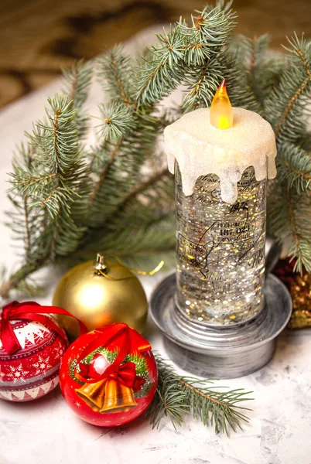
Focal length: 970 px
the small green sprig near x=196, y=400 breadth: 4.2 cm
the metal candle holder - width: 10.7 cm
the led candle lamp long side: 19.9 cm
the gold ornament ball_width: 8.2 cm
